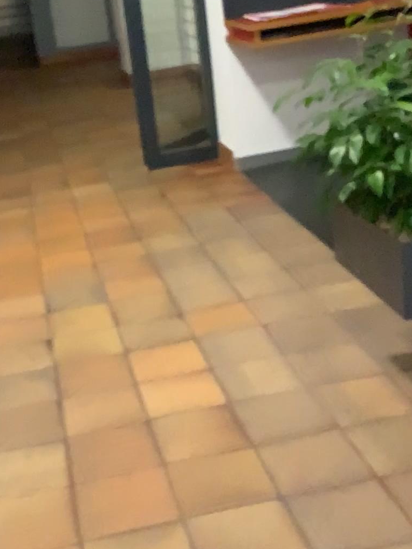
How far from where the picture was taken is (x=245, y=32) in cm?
473

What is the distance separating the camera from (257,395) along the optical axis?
2693mm

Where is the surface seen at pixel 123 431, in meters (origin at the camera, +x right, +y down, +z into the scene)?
(-0.24, 0.46, 2.57)

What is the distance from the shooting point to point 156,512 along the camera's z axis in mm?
2195

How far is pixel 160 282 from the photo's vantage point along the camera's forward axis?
3666 mm

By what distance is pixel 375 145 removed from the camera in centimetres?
225

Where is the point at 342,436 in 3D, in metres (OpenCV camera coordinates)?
(0.37, 0.44, 2.44)

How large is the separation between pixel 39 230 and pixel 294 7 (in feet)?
6.14

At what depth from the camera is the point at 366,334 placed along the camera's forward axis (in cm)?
300

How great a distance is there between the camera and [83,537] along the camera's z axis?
2128 mm

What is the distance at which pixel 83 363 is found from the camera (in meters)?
3.03

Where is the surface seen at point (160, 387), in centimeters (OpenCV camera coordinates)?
(-15, 36, 281)

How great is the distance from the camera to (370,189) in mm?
2244
